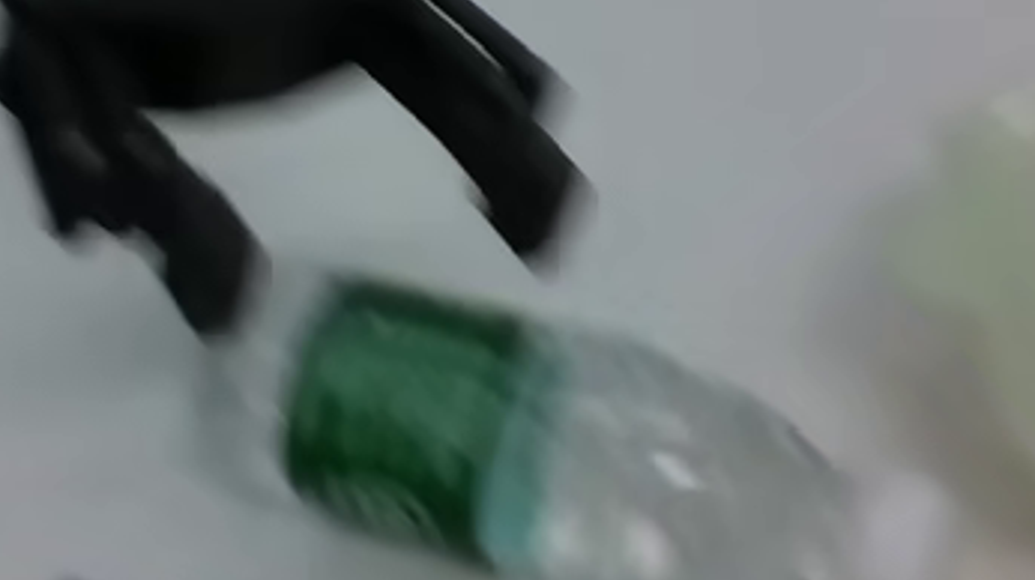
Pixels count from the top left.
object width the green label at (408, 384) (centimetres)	5.2
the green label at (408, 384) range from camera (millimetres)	426
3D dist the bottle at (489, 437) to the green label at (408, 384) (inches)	0.9
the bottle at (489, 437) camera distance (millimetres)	416
